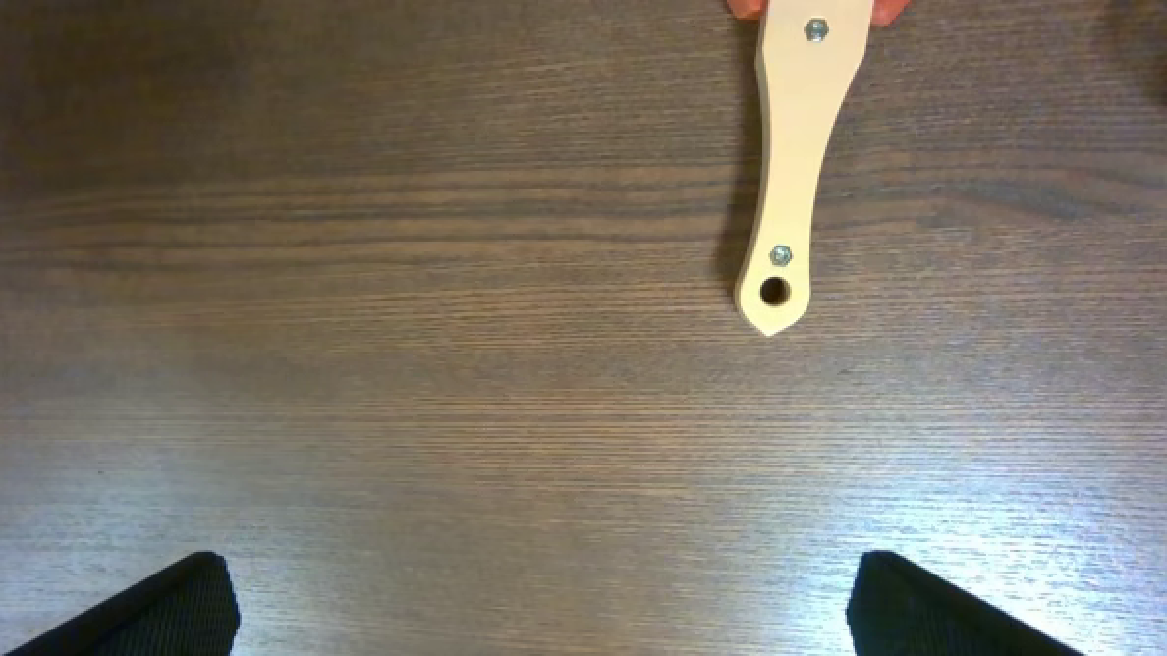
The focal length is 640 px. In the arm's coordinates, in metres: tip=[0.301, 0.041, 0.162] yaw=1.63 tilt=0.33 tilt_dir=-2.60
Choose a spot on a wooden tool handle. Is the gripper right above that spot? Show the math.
Wooden tool handle: at (816, 30)
Going straight down, the gripper lands at: (599, 378)
Gap right in the image ≈ 0.073 m
Gap up in the image ≈ 0.127 m
Image right, in the arm's axes = (cos(yaw), sin(yaw)) = (cos(1.63), sin(1.63)) = (-0.059, 0.998)
Image up, in the arm's axes = (-sin(yaw), cos(yaw)) = (-0.998, -0.059)
Move = gap right · image right + gap up · image up = 0.073 · (-0.059, 0.998) + 0.127 · (-0.998, -0.059) = (-0.131, 0.065) m
New position = tip + move = (0.301, 0.041) + (-0.131, 0.065) = (0.170, 0.106) m
Distance to move = √((-0.131)² + 0.065²) = 0.146 m
Lined up (within 0.02 m)? 0.146 ≥ 0.02, so no
